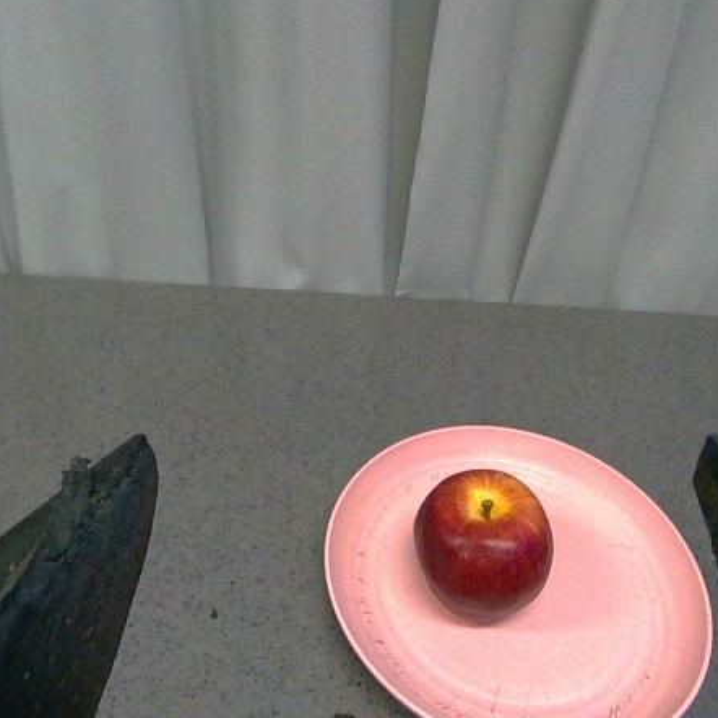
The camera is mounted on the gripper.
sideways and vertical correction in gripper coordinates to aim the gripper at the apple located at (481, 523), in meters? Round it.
0.06 m to the right; 0.20 m down.
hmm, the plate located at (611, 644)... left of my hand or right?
Right.
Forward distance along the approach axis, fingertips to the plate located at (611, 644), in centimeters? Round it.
About 15 cm.
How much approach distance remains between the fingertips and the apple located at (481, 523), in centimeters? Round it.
About 17 cm.
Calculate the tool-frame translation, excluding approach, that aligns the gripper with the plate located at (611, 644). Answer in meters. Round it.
0.14 m to the right; 0.27 m down.
